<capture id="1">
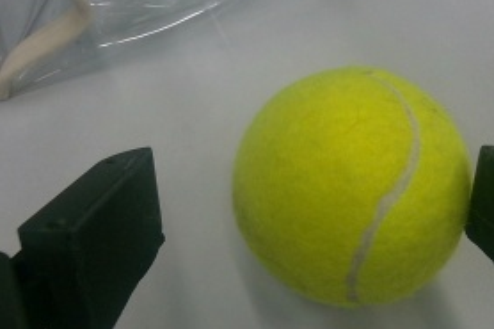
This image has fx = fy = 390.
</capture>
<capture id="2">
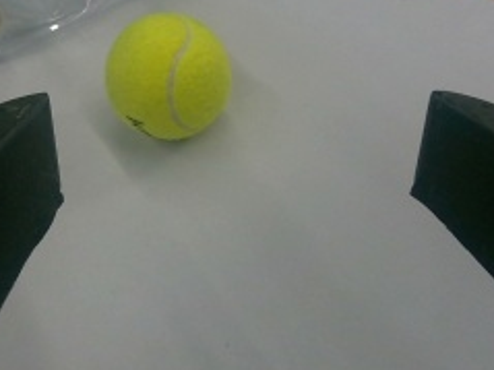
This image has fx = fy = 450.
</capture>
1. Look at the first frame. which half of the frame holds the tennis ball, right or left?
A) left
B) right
B
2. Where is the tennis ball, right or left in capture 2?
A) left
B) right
A
